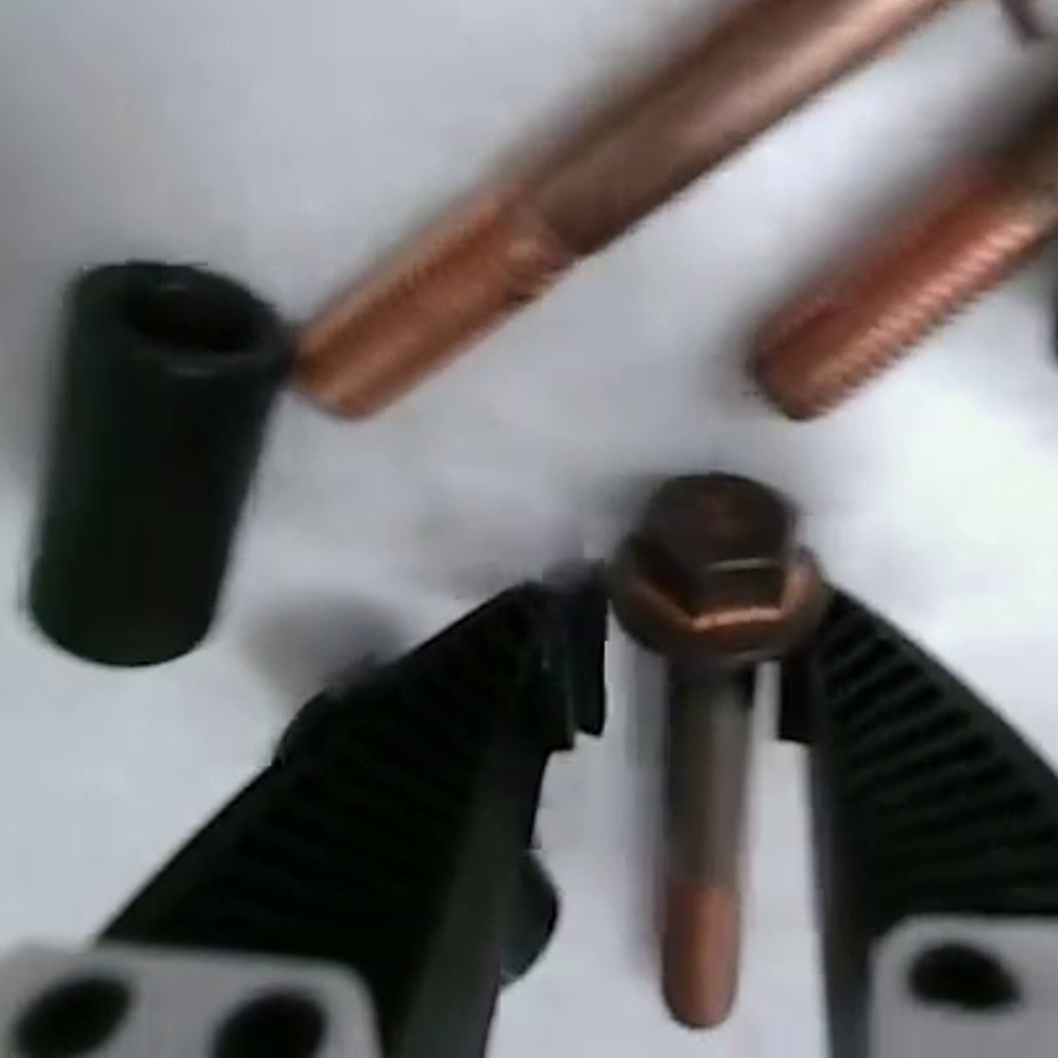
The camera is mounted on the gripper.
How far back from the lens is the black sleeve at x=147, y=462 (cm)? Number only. 9.3
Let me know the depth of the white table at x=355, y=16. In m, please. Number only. 0.089
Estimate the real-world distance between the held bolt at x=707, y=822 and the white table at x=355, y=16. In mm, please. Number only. 80
